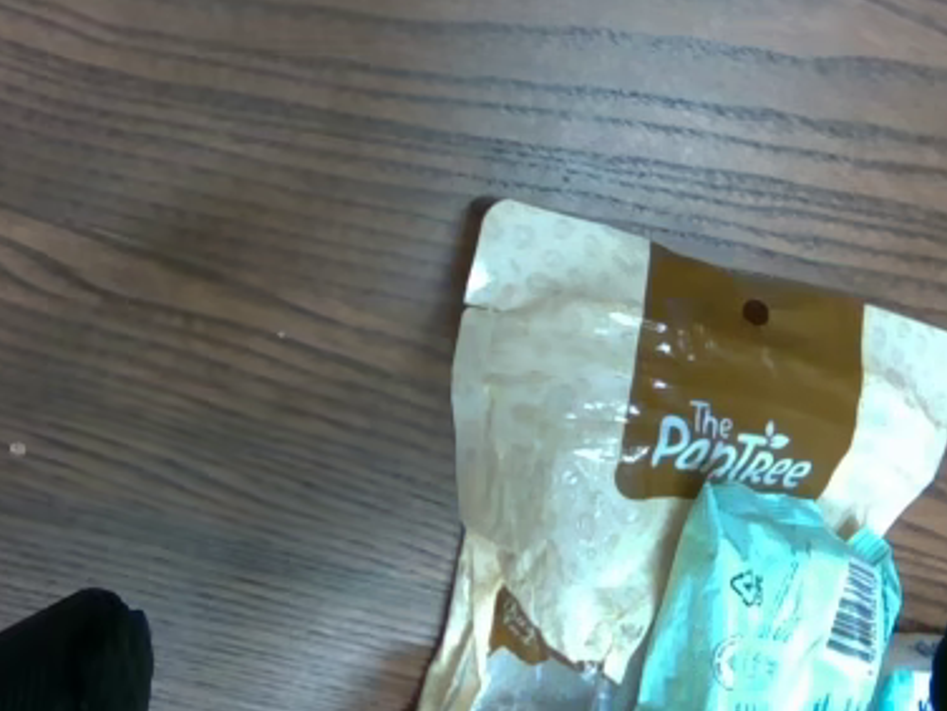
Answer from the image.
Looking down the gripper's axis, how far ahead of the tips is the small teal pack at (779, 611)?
3.2in
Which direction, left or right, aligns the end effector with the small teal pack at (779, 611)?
right
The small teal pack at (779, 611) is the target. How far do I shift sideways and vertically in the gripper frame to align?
right: 2.4in, down: 2.9in
